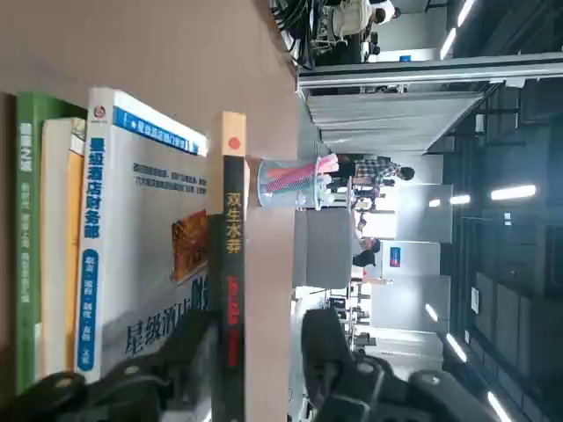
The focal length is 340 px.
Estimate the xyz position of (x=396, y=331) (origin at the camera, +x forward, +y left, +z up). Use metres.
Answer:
(6.228, -2.058, -2.159)

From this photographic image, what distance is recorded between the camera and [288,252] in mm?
798

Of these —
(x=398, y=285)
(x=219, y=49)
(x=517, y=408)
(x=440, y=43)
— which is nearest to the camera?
(x=219, y=49)

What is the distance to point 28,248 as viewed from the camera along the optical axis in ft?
0.523

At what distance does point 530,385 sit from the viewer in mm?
4047

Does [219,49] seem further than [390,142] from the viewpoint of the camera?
No

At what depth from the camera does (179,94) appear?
31.2 cm

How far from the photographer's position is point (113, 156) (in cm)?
16.6

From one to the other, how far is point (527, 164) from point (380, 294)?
3.185 meters

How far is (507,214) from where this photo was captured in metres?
4.673

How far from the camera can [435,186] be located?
19.383 ft

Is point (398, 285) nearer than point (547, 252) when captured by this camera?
No

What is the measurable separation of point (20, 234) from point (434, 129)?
5.949 m

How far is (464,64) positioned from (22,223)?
851 millimetres

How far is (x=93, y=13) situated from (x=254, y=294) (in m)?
0.433

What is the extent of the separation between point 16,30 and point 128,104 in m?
0.061

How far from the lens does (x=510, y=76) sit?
2.397 ft

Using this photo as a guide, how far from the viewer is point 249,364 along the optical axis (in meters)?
0.531

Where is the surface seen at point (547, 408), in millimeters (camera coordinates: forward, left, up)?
(3742, -2906, -2142)

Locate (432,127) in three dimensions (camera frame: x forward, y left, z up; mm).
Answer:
(5327, -2329, 1365)

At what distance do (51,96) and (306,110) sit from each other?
16.582 ft

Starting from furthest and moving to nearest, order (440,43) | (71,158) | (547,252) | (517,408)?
(440,43) > (517,408) > (547,252) > (71,158)

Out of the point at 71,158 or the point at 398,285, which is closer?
the point at 71,158
